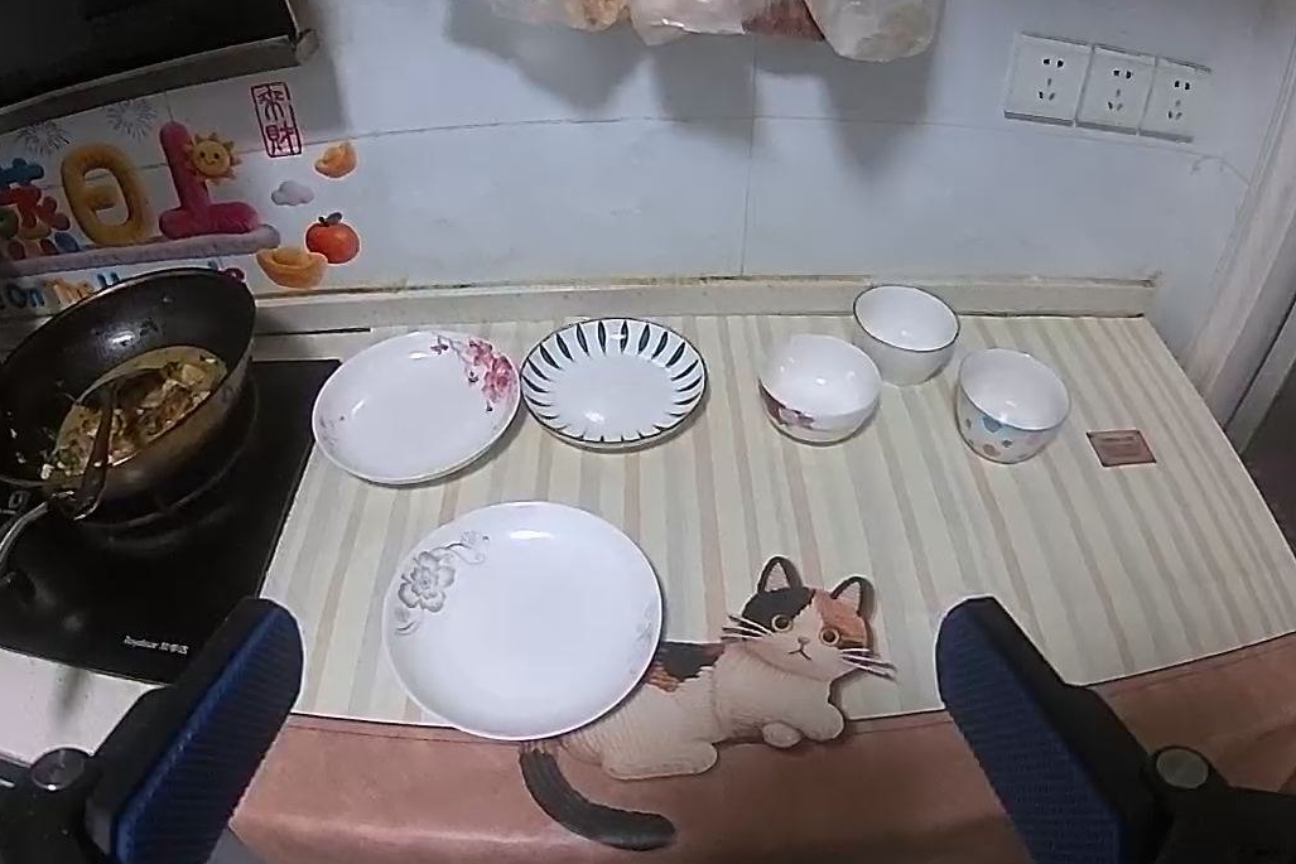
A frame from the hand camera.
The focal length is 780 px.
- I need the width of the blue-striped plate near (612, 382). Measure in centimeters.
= 18.4
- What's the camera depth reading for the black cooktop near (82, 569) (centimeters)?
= 58.6
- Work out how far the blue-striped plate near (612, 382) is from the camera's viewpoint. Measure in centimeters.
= 77.1
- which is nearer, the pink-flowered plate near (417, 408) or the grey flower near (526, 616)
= grey flower
